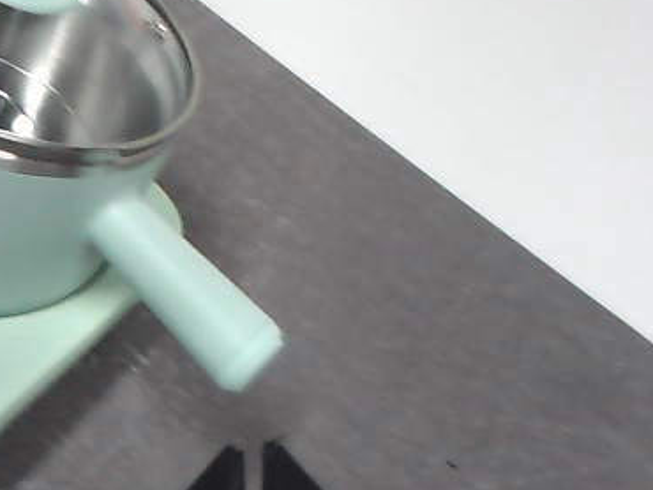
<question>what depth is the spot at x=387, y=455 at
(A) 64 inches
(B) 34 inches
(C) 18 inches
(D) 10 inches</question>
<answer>C</answer>
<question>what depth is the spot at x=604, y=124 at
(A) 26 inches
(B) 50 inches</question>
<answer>A</answer>
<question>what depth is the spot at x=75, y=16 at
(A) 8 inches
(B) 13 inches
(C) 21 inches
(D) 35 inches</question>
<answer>B</answer>
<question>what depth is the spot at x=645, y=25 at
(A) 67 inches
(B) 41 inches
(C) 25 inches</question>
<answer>C</answer>
